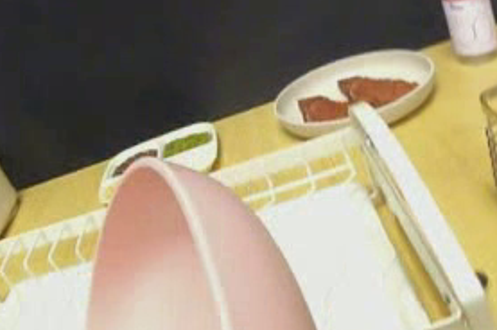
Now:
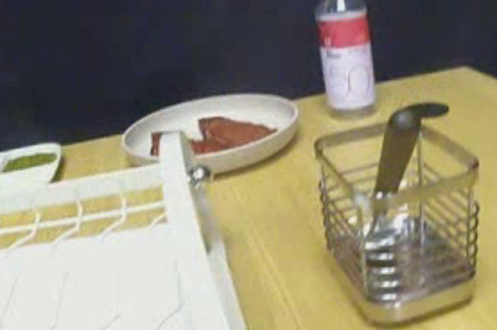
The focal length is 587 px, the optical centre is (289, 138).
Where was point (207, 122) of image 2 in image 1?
[347, 83]
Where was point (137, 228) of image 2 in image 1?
[324, 191]
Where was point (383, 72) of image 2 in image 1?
out of view
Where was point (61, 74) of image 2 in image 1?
[198, 56]
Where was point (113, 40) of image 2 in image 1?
[243, 18]
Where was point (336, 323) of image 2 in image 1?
out of view
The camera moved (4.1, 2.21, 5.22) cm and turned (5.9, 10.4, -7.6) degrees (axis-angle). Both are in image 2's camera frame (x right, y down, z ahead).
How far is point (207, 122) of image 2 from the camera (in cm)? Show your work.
In image 1: (347, 83)
Lens distortion: too large to triangulate
Estimated depth ≈ 65.1 cm
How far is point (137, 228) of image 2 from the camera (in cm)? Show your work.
In image 1: (324, 191)
Lens distortion: too large to triangulate
Estimated depth ≈ 42.5 cm
